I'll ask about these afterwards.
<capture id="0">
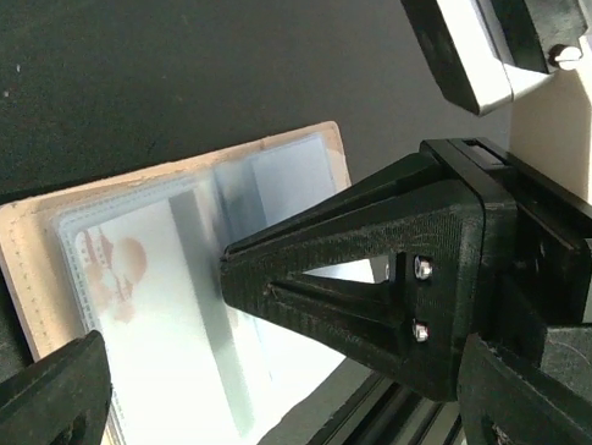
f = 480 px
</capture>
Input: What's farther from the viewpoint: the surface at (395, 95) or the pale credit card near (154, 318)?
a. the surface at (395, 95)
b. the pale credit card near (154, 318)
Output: a.
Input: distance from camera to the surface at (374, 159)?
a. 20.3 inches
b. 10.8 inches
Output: b.
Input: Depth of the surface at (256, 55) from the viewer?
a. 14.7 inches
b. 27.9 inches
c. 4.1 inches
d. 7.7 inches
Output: d.
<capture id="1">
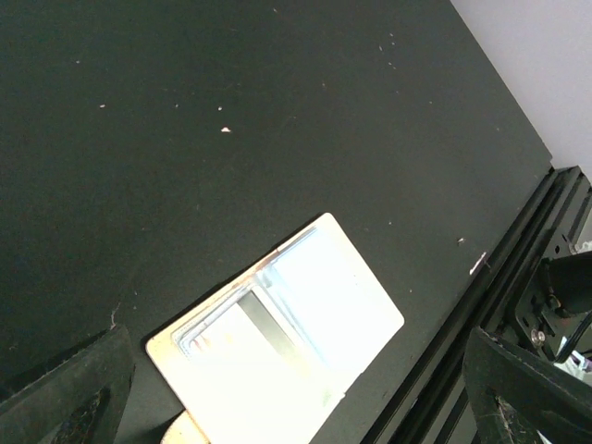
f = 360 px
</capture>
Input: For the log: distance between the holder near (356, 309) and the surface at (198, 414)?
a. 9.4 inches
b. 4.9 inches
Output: b.
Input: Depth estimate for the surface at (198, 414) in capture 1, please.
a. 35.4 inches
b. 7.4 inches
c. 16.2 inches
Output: b.
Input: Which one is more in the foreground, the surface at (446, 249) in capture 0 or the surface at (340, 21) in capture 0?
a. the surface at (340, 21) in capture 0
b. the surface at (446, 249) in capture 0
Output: b.
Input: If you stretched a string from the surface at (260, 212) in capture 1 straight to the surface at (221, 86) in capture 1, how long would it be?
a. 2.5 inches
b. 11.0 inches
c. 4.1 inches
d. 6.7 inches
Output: c.
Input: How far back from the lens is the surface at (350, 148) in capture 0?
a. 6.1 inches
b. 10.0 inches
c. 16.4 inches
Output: b.
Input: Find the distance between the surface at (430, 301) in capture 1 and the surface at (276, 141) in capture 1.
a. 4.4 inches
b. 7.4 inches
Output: b.
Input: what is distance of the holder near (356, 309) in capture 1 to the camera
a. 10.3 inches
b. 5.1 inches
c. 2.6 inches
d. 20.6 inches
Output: a.
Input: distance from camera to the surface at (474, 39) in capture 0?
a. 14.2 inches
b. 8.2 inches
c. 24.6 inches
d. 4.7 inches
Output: d.
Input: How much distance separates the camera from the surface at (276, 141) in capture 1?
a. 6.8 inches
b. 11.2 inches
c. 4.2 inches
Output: b.
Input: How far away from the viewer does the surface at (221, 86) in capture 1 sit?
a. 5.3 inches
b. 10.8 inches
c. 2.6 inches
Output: b.
